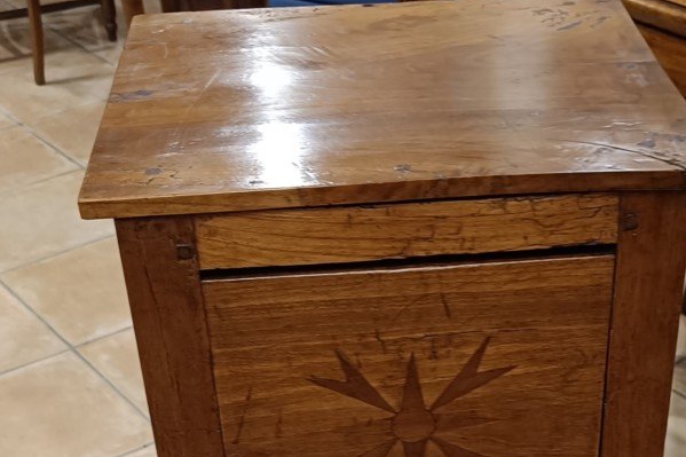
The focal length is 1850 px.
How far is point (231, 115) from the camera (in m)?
1.39
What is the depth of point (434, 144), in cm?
132.9
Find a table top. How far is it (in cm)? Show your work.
Pixel: (388, 108)
Endpoints: (102, 125), (679, 97)
Size in the image = sqrt((679 - 102)^2 + (125 - 97)^2) = 578 px
True size ≈ 43.4 cm
Distance from the camera = focal length * true size / size in the image = 1850 * 43.4 / 578 = 138.9 cm
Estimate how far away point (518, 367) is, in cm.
138.3
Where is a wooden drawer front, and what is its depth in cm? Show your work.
Pixel: (403, 231)
Endpoints: (197, 244), (614, 219)
Size in the image = sqrt((614 - 197)^2 + (244 - 219)^2) = 418 px
True size ≈ 29.4 cm
Distance from the camera = focal length * true size / size in the image = 1850 * 29.4 / 418 = 130.1 cm
